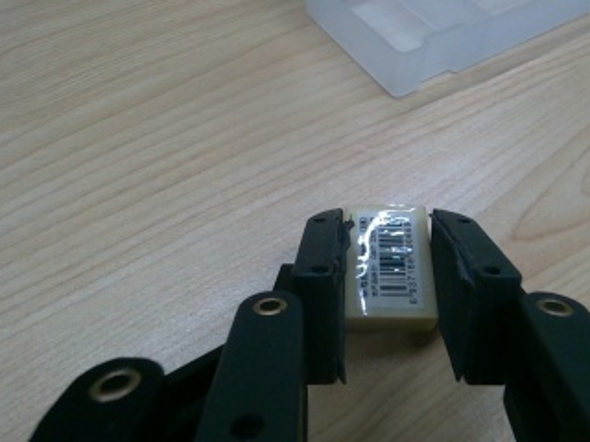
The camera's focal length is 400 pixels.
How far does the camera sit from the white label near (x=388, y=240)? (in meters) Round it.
It's 0.10 m away.
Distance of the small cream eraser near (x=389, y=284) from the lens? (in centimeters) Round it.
The small cream eraser near (x=389, y=284) sits about 9 cm away.
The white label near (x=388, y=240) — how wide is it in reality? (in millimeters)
About 13 mm.
